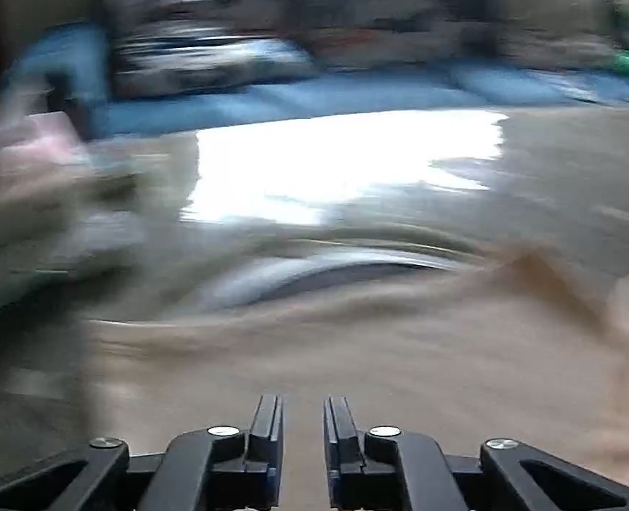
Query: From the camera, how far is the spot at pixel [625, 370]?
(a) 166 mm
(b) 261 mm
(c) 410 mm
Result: b
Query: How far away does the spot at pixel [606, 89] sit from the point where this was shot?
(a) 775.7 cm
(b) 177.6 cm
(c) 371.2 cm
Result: b
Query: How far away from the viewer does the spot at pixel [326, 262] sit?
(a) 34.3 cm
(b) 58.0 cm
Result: a
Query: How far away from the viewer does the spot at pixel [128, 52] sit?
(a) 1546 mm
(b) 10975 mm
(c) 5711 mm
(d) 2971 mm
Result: a
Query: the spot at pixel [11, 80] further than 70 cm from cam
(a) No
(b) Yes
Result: b
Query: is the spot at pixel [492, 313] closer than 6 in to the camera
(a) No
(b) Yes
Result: a
